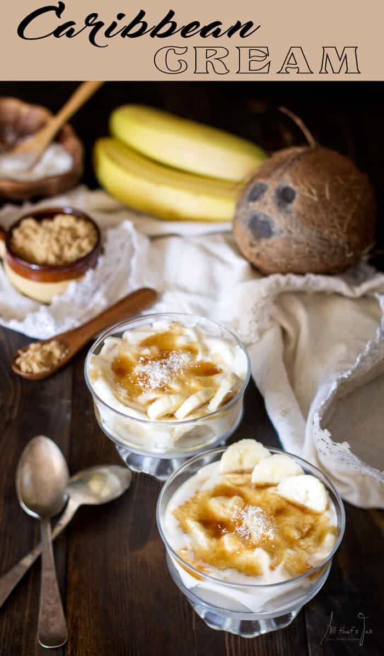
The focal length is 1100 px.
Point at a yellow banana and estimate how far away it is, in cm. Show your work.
Location: (186, 143)
Edges: (111, 119), (258, 166)
Size in the image = √((258 − 111)² + (166 − 119)²) = 154 px
Physical size ≈ 12.8 cm
Depth = focal length × physical size / size in the image = 1100 × 12.8 / 154 = 91.4 cm
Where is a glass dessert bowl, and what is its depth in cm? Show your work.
Location: (249, 536)
Edges: (241, 441), (257, 634)
Size in the image = √((257 − 241)² + (634 − 441)²) = 194 px
Physical size ≈ 10.8 cm
Depth = focal length × physical size / size in the image = 1100 × 10.8 / 194 = 61.2 cm
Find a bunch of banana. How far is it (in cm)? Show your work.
Location: (173, 165)
Edges: (95, 147), (244, 180)
Size in the image = √((244 − 95)² + (180 − 147)²) = 153 px
Physical size ≈ 12.5 cm
Depth = focal length × physical size / size in the image = 1100 × 12.5 / 153 = 89.9 cm
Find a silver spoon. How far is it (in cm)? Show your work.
Location: (45, 506)
Edges: (39, 437), (53, 645)
Size in the image = √((53 − 39)² + (645 − 437)²) = 208 px
Physical size ≈ 13.1 cm
Depth = focal length × physical size / size in the image = 1100 × 13.1 / 208 = 69.3 cm
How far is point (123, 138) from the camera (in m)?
0.943
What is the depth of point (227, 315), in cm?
78.6
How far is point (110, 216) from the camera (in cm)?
89.4
